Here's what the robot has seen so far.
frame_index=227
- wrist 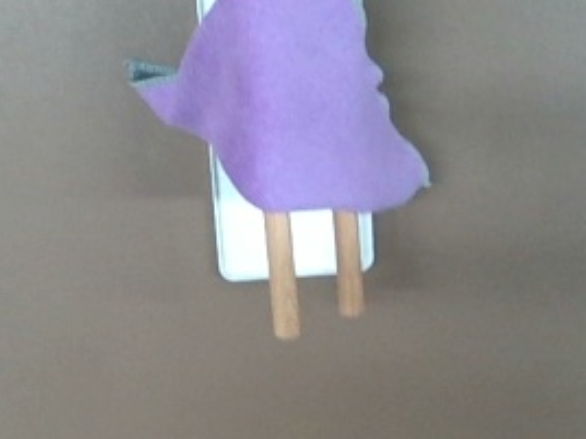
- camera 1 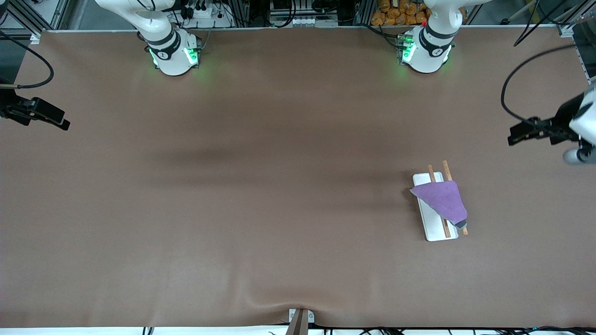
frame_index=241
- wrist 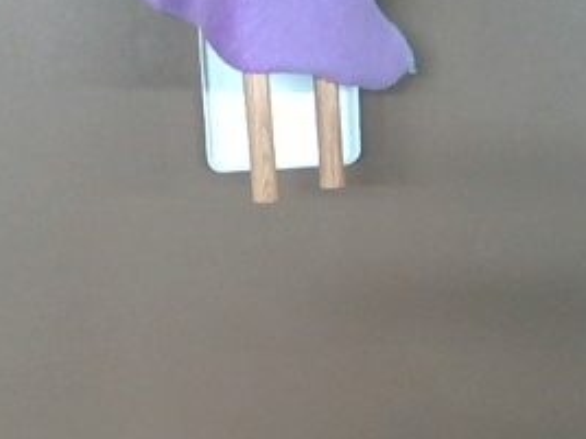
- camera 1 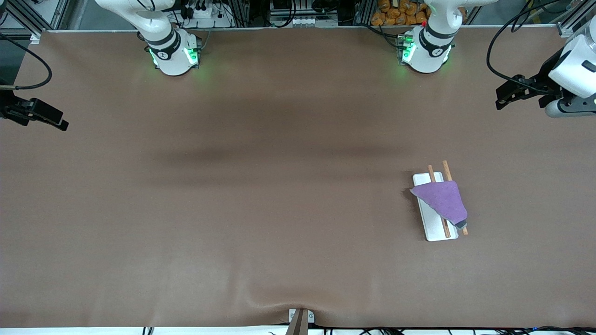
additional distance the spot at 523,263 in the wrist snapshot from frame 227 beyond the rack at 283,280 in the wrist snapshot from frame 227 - 13.8 centimeters.
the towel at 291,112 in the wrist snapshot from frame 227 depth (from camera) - 44.1 centimeters.
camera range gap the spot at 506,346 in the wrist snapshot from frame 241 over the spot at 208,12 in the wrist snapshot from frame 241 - 16.6 centimeters.
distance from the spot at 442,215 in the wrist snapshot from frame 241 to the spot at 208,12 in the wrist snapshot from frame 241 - 23.8 centimeters.
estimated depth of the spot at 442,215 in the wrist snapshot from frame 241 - 61.3 centimeters.
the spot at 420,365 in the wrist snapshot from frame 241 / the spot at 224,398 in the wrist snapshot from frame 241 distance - 14.9 centimeters.
